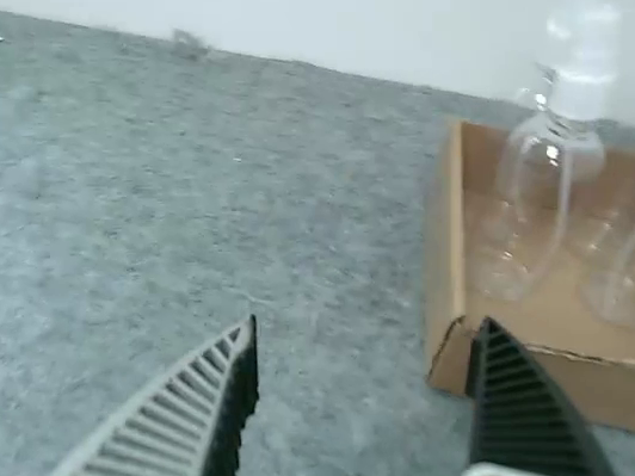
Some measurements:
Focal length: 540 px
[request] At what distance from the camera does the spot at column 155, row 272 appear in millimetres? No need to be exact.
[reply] 314 millimeters
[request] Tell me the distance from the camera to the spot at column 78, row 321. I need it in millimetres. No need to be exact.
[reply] 283 millimeters
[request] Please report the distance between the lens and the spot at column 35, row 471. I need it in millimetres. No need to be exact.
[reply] 222 millimeters
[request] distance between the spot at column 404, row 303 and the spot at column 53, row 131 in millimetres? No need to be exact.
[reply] 292 millimeters
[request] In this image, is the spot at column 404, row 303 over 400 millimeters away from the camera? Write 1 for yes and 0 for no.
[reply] 0
